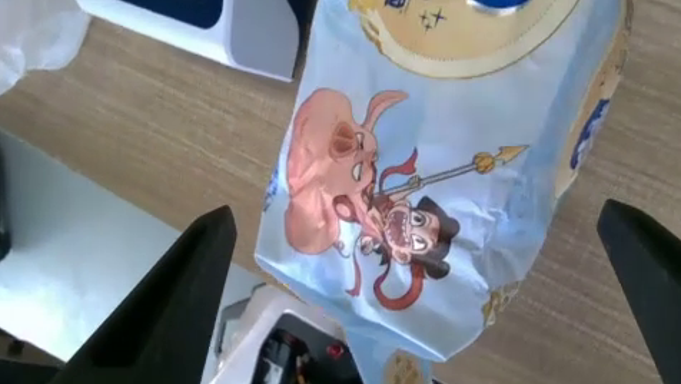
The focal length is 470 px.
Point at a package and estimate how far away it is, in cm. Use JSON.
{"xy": [455, 93], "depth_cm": 11.0}
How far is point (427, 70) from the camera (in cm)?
11.1
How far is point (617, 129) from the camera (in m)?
0.19
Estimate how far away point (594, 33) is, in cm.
10.6
